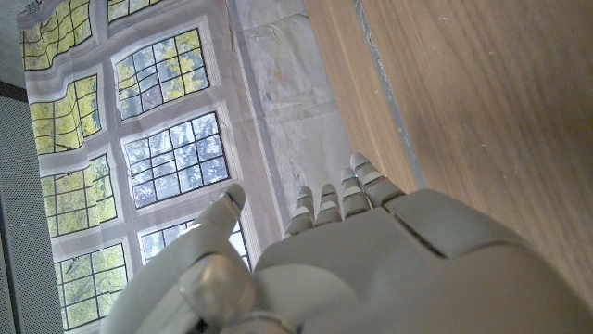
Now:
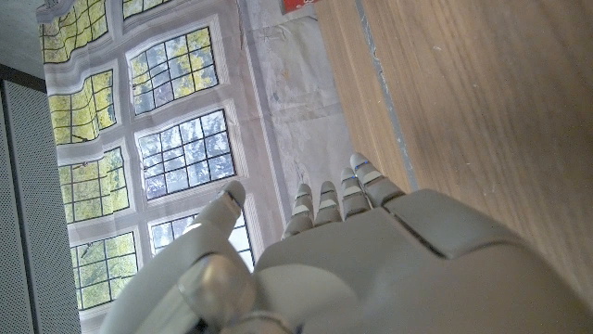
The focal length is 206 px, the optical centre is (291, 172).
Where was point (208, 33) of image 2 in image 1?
[197, 35]
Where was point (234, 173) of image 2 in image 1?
[228, 177]
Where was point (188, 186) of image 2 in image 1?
[179, 192]
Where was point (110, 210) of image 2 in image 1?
[97, 221]
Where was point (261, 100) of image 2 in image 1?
[254, 101]
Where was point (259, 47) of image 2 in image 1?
[251, 47]
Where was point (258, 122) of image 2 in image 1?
[251, 123]
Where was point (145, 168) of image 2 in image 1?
[133, 175]
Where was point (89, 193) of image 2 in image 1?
[74, 204]
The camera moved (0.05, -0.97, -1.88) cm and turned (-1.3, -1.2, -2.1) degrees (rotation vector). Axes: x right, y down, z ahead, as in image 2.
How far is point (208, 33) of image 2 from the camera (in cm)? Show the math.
In image 1: (197, 35)
Lens distortion: small, but non-square pixels can throw off triangulation
Depth: about 57.4 cm
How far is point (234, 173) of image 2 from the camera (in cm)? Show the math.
In image 1: (228, 177)
Lens distortion: small
With the camera's turn undone = (228, 177) rotated by (1.3, 1.2, 2.1) degrees = (233, 170)
Shift in y = 170 - 173 = -3 px, too small to triangulate
Depth: about 52.8 cm
